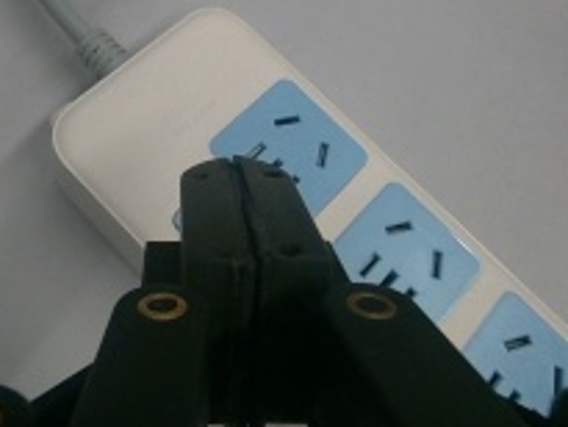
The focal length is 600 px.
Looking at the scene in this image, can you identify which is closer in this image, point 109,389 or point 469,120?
point 109,389

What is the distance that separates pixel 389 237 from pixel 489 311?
0.03m

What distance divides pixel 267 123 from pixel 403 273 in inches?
2.12

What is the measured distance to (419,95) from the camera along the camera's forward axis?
223 mm

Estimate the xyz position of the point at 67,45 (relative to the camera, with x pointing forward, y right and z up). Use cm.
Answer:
(18.6, -7.1, 5.5)

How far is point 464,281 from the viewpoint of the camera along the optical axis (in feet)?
0.57

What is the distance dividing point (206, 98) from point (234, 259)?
0.10m

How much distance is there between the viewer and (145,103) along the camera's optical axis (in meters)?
0.16

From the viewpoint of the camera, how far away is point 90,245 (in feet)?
0.56

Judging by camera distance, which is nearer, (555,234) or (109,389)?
(109,389)

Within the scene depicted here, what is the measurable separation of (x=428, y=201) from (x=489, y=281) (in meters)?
0.03

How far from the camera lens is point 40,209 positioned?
6.64 inches

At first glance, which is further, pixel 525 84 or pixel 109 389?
pixel 525 84

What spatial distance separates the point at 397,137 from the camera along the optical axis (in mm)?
215

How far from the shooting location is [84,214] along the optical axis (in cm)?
17.2

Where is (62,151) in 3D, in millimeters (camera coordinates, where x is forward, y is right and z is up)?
(150, -58, 16)

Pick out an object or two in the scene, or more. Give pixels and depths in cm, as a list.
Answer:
- power strip (344,181): 17.1 cm

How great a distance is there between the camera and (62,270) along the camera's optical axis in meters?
0.17
